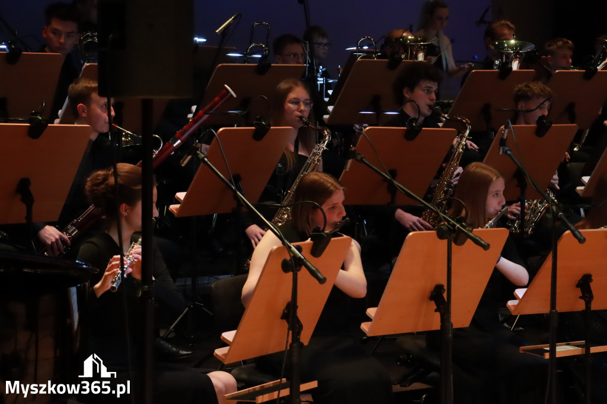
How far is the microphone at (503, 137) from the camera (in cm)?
672.3
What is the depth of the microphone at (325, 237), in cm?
448.0
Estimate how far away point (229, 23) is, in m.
8.008
